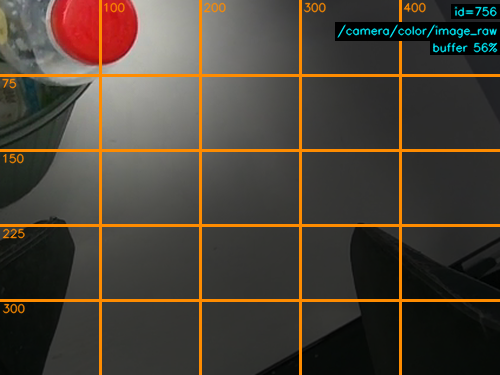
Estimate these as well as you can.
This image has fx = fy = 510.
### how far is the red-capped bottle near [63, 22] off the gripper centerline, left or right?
left by 0.055 metres

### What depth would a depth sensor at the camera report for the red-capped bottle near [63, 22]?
0.184 metres

